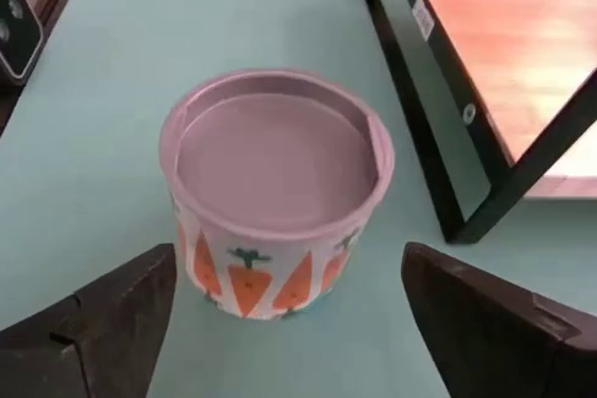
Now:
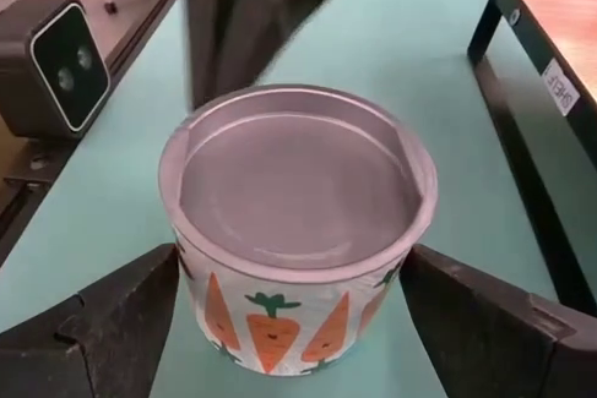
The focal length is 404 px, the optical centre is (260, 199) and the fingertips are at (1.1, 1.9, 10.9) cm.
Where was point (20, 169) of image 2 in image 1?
out of view
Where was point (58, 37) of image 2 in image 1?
out of view
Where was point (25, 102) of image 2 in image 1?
out of view
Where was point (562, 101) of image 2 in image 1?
[424, 29]
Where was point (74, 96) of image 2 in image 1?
[11, 45]
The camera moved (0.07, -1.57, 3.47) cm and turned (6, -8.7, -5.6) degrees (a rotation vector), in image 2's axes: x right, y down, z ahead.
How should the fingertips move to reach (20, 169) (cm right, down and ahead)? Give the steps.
Match in image 1: out of view, so can't triangulate
Estimated depth ≈ 17.1 cm
Right of the camera = (x - centre x) * depth / focal length = (20 - 260) * 17.1 / 404 = -10.2 cm
Down from the camera = (y - centre y) * depth / focal length = (169 - 199) * 17.1 / 404 = -1.3 cm
Offset = (right, down, depth) - fingertips = (-10.2, -1.3, 17.1) - (1.1, 1.9, 10.9) = (-11.3, -3.2, 6.2) cm
If I closed now, would that point be between the fingertips? no
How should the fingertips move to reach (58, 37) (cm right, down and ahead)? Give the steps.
Match in image 1: out of view, so can't triangulate
Estimated depth ≈ 15.7 cm
Right of the camera ≈ -8.0 cm
Down from the camera ≈ -6.4 cm
Offset = (right, down, depth) - fingertips = (-8.0, -6.4, 15.7) - (1.1, 1.9, 10.9) = (-9.1, -8.3, 4.8) cm
If I closed now, would that point be between the fingertips? no
